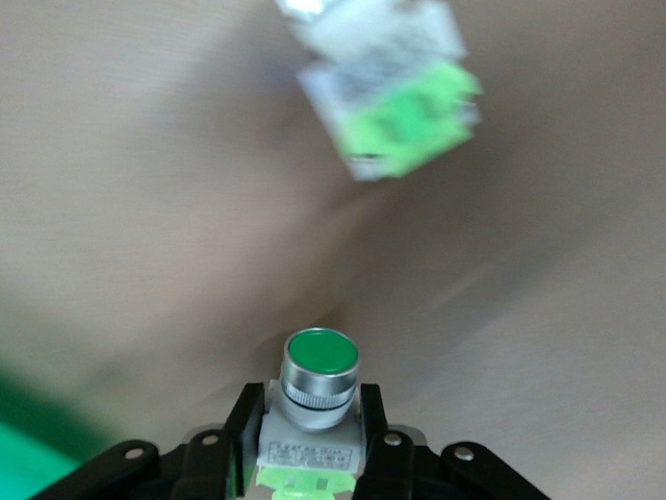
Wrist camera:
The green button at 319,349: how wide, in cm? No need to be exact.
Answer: 2
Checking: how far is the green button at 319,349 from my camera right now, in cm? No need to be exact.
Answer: 14
